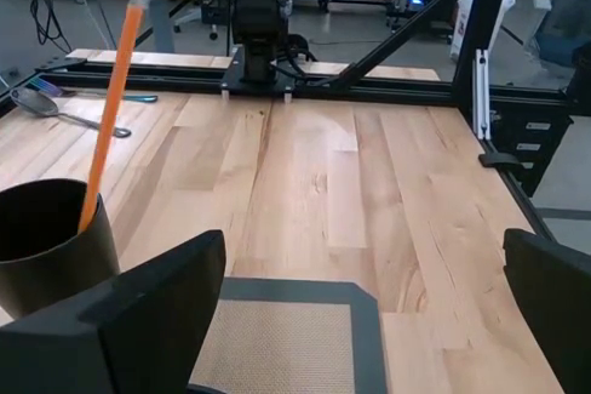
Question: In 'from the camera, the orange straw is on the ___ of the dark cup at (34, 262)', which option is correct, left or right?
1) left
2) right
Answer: 2

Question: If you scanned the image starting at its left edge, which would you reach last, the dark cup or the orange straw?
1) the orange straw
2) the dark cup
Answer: 1

